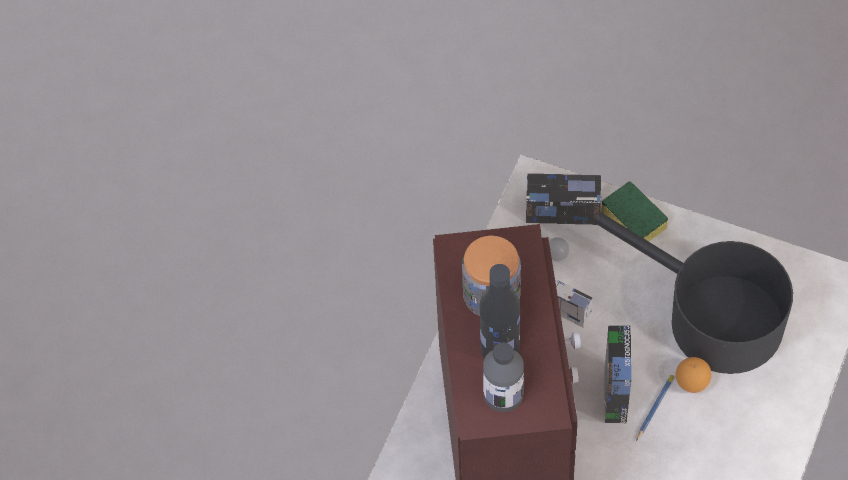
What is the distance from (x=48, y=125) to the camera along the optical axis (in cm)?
474.3

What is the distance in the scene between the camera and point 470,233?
329.7 centimetres

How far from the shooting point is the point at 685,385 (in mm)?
3511

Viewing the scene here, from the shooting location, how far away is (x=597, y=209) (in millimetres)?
3677

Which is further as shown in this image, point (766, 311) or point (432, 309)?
point (432, 309)

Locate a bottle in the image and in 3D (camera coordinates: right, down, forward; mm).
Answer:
[499,312], at (111, 106, 3045)

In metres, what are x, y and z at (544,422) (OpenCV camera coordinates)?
(0.181, 0.274, 3.123)

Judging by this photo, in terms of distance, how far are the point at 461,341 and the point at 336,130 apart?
62.38 inches

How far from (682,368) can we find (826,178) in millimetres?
1229

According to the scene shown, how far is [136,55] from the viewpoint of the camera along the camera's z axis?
4.84m

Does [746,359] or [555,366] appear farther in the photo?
[746,359]

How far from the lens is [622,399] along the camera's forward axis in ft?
11.29

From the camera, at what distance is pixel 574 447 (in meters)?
3.21

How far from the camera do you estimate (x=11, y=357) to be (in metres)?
4.44

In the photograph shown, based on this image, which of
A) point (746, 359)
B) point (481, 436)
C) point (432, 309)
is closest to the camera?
point (481, 436)

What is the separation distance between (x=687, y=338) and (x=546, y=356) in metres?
0.43

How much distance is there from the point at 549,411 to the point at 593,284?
56.9cm

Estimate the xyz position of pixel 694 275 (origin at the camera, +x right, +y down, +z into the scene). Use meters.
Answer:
(0.471, 0.062, 3.619)
